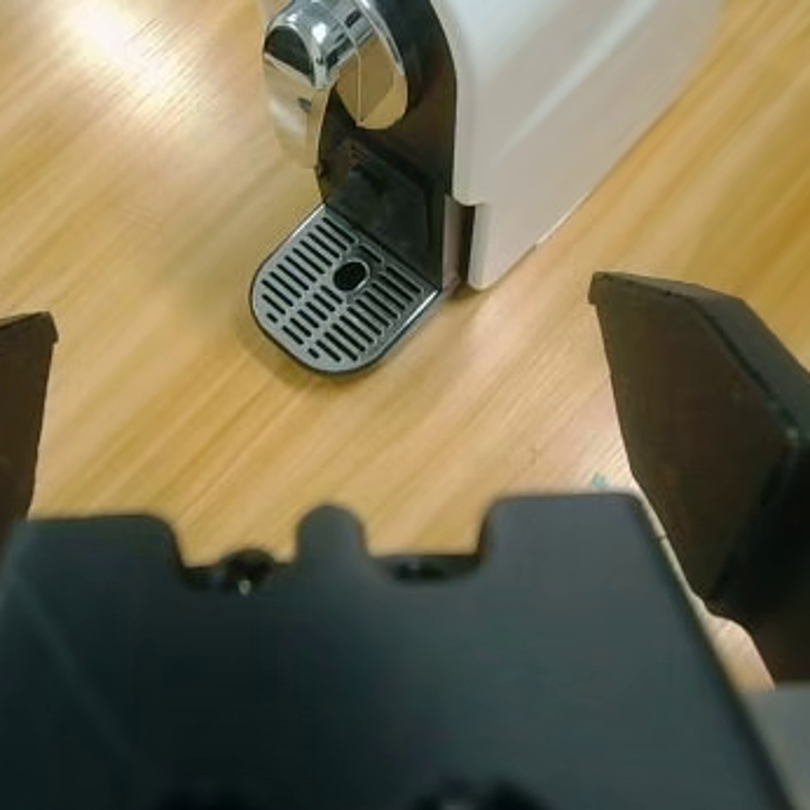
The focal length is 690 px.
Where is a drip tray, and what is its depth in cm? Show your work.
Pixel: (335, 296)
Endpoints: (274, 252), (391, 343)
Apparent size = sqrt((391 - 274)**2 + (343 - 252)**2) = 148 px
Physical size ~ 8.1 cm
Depth = focal length * physical size / apparent size = 690 * 8.1 / 148 = 37.8 cm
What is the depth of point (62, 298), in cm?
41.2
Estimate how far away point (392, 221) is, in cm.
32.6
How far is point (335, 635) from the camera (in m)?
0.050
